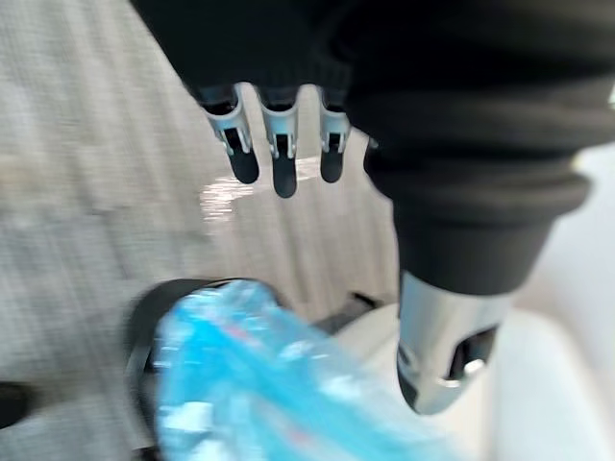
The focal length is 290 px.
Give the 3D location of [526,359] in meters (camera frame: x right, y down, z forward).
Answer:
(0.417, 0.241, 0.582)

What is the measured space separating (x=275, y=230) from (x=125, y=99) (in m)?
0.39

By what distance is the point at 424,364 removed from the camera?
6.6 cm

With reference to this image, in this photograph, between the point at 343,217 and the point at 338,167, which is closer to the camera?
the point at 338,167

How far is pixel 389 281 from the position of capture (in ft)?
3.58

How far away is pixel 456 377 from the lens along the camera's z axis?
6.6cm

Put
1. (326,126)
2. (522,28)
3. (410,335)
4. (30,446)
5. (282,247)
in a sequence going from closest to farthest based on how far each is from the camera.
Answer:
(522,28) → (410,335) → (326,126) → (30,446) → (282,247)

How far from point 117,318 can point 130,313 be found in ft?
0.06

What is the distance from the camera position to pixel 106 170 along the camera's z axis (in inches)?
19.33

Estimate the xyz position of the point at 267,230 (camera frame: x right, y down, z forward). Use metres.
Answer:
(-0.123, -0.023, 0.715)

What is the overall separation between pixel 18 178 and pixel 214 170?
304 mm

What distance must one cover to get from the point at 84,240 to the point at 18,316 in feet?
0.45

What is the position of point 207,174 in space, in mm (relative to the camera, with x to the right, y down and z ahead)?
(-233, -137, 609)

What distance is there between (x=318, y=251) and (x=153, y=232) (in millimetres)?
429

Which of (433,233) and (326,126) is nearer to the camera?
(433,233)

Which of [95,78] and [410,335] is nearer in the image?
[410,335]

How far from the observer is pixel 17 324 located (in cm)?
42.1

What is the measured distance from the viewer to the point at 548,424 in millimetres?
566

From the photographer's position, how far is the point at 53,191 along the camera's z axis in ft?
1.47

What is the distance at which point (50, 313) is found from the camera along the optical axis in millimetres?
446

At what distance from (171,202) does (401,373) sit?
58.3cm

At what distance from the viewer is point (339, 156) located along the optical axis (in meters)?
0.17

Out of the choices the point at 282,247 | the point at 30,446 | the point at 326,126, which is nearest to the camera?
the point at 326,126
